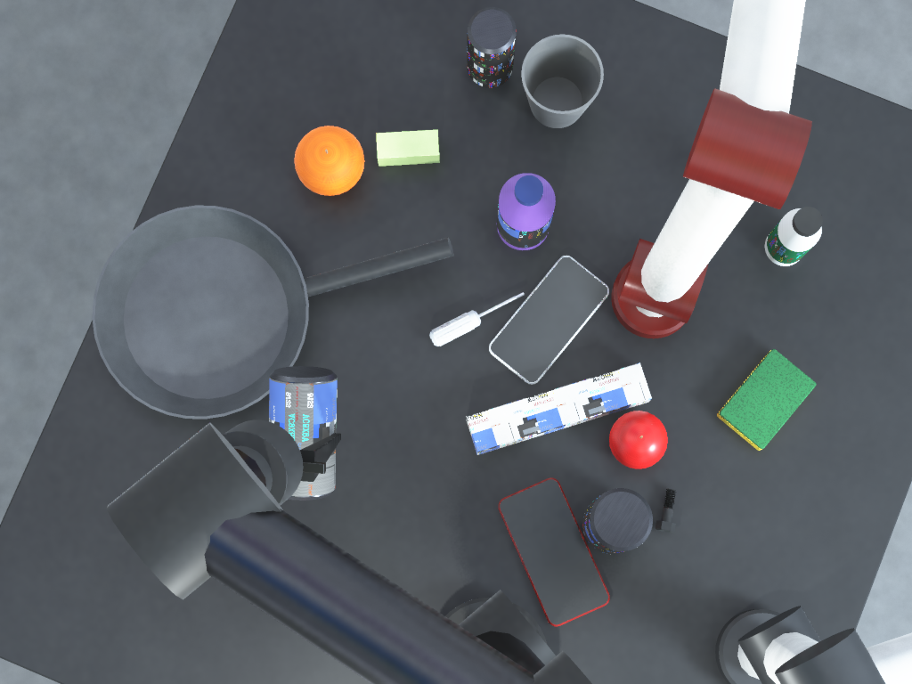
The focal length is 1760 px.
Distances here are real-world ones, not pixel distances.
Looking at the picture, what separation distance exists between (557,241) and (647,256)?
0.571 feet

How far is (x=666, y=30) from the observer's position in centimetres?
203.9

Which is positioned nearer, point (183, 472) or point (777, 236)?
point (183, 472)

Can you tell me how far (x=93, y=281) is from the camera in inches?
114.80

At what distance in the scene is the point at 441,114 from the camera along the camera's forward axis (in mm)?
2025

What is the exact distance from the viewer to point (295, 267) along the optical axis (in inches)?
77.04

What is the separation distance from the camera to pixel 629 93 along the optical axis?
2028 mm

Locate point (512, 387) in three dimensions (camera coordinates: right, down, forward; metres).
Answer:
(0.064, 0.052, 1.979)

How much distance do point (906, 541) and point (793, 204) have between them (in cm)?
102.7

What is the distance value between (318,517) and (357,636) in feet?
1.922

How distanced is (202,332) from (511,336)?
34.8cm

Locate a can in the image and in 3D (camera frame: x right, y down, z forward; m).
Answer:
(491, 46), at (0.038, -0.318, 1.898)

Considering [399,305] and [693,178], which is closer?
[693,178]

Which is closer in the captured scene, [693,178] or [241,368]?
[693,178]

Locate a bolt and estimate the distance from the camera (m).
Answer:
[667,513], 1.943 m

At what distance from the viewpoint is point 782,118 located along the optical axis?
1.307m

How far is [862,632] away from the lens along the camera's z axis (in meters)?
2.829

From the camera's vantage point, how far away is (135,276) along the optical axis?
78.51 inches

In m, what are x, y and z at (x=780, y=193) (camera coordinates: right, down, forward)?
(0.241, -0.110, 1.306)
